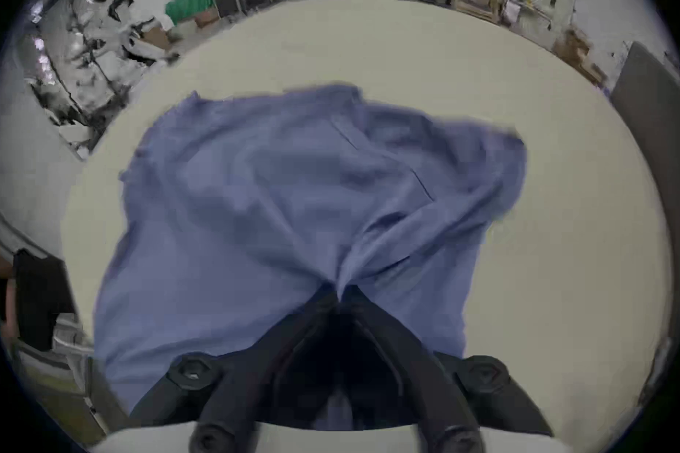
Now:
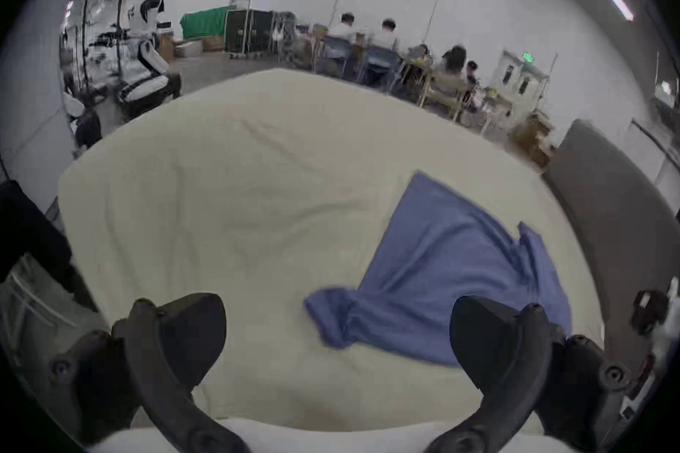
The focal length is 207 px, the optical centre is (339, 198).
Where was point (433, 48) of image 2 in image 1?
out of view
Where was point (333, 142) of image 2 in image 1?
[399, 52]
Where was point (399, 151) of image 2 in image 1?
[484, 60]
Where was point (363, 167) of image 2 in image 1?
[460, 82]
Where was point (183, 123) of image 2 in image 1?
[177, 88]
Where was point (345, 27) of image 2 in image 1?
out of view
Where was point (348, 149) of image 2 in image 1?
[425, 60]
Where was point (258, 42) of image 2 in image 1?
out of view
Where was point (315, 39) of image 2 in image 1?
out of view
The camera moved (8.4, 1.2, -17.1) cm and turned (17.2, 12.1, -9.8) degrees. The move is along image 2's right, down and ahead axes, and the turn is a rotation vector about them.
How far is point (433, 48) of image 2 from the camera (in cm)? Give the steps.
In image 1: out of view, so can't triangulate
Depth ≈ 403.3 cm
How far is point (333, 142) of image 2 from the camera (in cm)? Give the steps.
In image 1: (399, 52)
Lens distortion: too large to triangulate
Depth ≈ 54.4 cm
